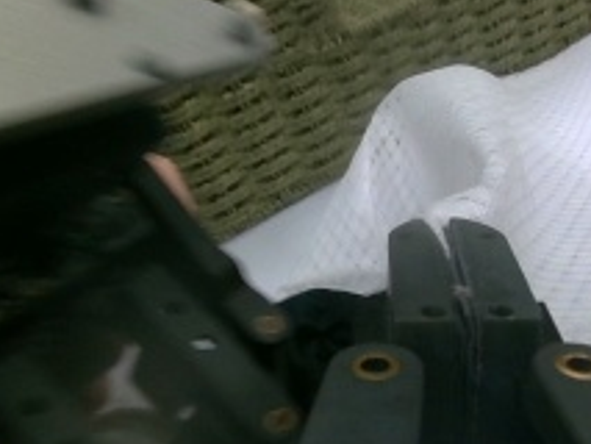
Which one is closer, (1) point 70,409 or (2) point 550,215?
(1) point 70,409

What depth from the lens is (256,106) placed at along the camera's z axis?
288 mm

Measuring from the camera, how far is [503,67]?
1.100ft

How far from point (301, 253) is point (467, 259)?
0.19 meters

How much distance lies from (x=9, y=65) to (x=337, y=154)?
0.759 ft

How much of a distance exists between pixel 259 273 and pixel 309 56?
105mm

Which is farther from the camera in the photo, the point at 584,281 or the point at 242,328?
the point at 584,281

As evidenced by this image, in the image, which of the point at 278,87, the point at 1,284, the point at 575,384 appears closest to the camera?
the point at 575,384

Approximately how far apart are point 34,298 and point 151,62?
5.0 centimetres

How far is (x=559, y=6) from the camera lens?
33.3 centimetres

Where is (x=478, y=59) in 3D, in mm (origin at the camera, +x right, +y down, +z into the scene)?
(102, -91, 326)

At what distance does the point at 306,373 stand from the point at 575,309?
141 mm

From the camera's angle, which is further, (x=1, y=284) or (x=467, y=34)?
(x=467, y=34)

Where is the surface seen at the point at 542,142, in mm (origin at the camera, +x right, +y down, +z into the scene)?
(125, -40, 292)

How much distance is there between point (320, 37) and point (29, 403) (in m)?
0.22

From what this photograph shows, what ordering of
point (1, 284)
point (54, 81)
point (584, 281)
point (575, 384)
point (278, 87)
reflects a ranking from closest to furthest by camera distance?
point (575, 384), point (54, 81), point (1, 284), point (584, 281), point (278, 87)

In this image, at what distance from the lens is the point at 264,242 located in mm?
302

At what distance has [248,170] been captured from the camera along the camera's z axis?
0.981 ft

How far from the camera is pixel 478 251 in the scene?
0.10 m

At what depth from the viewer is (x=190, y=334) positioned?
11.0cm

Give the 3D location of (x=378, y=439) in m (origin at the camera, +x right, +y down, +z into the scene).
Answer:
(0.009, 0.022, 0.060)

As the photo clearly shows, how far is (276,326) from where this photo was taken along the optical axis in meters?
0.12

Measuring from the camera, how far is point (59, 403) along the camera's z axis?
111 mm
